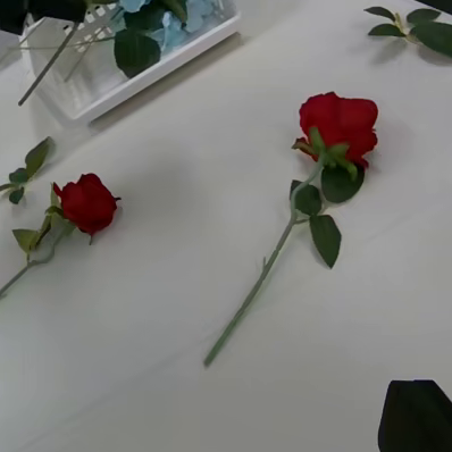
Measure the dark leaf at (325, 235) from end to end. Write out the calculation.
Actual span: about 4.6 cm
Opposite edges: (316, 216), (337, 257)
Span in the image = sqrt((337 - 316)^2 + (257 - 216)^2) = 46 px
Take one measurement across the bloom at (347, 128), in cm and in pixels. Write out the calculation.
Actual span: about 7.9 cm
Opposite edges: (300, 119), (376, 135)
Span in the image = sqrt((376 - 300)^2 + (135 - 119)^2) = 78 px
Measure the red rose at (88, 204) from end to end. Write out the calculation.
Actual span: about 7.4 cm
Opposite edges: (68, 183), (108, 225)
Span in the image = sqrt((108 - 68)^2 + (225 - 183)^2) = 58 px
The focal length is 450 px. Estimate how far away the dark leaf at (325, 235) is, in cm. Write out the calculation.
Depth = focal length * actual span / span in the image = 450 * 4.6 / 46 = 45.0 cm
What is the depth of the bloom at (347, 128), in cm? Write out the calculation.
Depth = focal length * actual span / span in the image = 450 * 7.9 / 78 = 45.6 cm
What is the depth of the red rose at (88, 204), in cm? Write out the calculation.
Depth = focal length * actual span / span in the image = 450 * 7.4 / 58 = 57.4 cm
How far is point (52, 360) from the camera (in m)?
0.49
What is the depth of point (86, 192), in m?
0.56
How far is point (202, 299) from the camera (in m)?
0.46
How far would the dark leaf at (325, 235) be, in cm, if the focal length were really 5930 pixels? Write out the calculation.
Depth = focal length * actual span / span in the image = 5930 * 4.6 / 46 = 593.0 cm
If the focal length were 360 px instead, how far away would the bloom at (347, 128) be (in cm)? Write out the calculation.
Depth = focal length * actual span / span in the image = 360 * 7.9 / 78 = 36.5 cm
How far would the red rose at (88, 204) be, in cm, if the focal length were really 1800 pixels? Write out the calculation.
Depth = focal length * actual span / span in the image = 1800 * 7.4 / 58 = 229.7 cm
